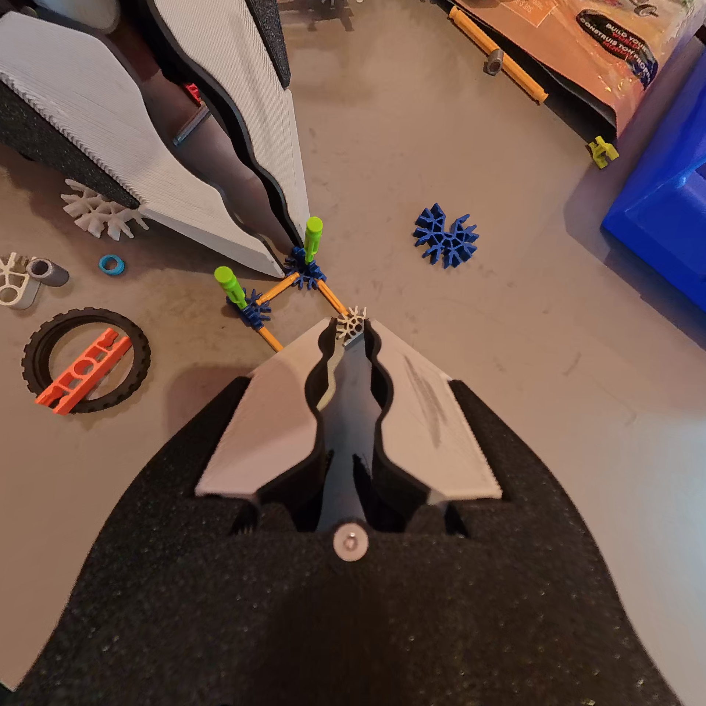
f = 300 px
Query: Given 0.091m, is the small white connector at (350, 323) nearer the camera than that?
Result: no
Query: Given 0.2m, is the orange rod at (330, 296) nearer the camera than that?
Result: yes
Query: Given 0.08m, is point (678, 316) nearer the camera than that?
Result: no
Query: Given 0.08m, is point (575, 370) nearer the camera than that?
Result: no
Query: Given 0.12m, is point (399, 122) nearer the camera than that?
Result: no
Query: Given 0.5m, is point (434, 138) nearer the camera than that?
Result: yes
